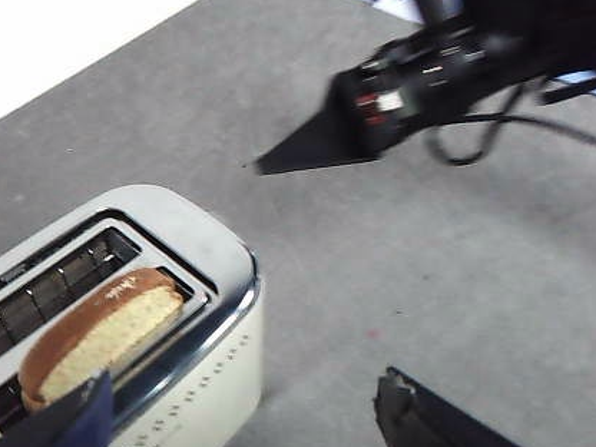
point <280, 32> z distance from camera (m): 0.939
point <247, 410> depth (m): 0.519
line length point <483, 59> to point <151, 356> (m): 0.251
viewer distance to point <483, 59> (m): 0.367
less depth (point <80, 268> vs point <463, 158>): point <80, 268>
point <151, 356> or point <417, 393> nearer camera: point <417, 393>
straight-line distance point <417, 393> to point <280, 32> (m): 0.877
